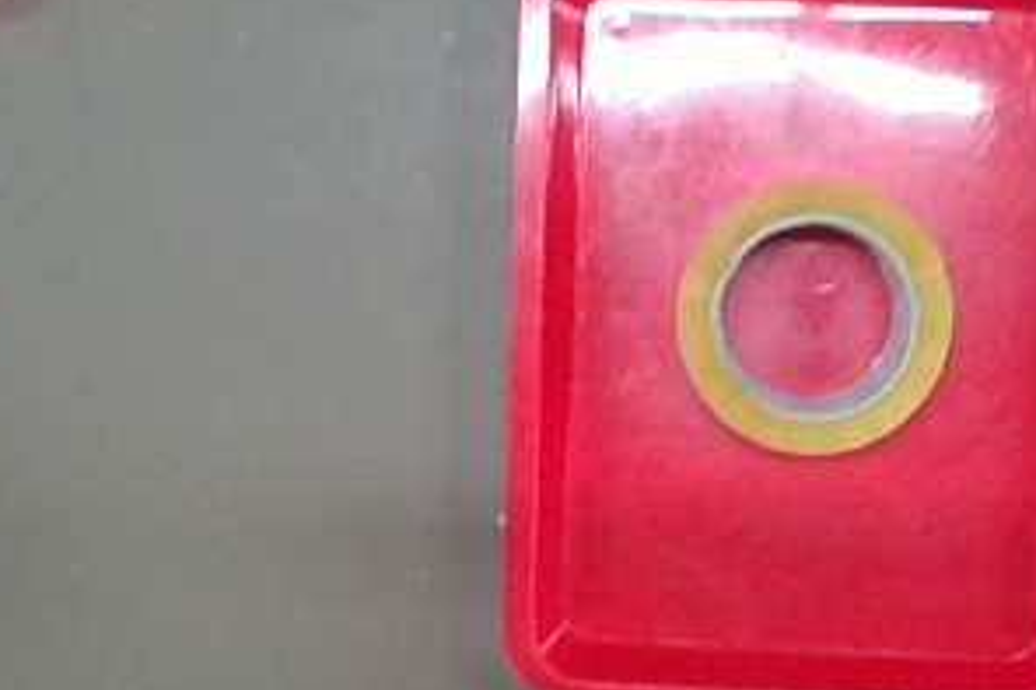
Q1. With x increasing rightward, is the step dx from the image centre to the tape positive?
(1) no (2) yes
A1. 2

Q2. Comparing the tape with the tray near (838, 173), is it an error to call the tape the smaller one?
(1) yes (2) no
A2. 2

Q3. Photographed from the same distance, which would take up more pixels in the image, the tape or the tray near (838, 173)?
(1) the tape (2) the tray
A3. 2

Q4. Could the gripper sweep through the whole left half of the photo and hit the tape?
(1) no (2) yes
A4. 1

